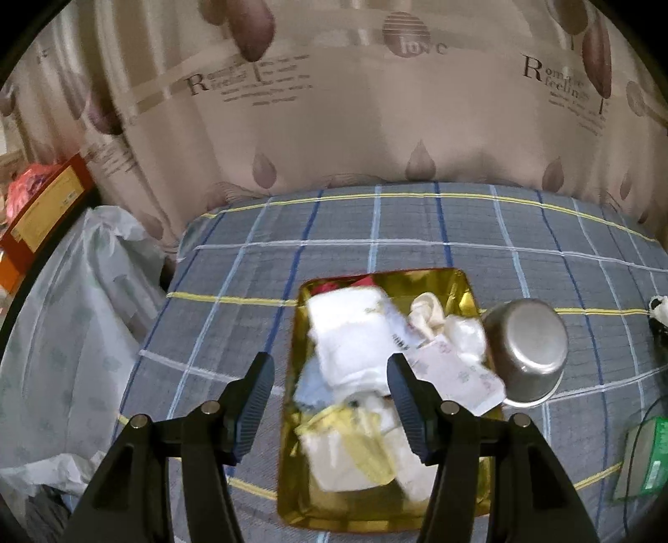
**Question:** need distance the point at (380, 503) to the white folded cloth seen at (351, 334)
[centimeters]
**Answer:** 16 cm

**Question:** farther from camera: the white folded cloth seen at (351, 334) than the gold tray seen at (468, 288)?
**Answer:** no

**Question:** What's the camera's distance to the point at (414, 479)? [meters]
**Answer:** 0.15 m

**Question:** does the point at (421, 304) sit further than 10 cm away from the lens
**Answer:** yes

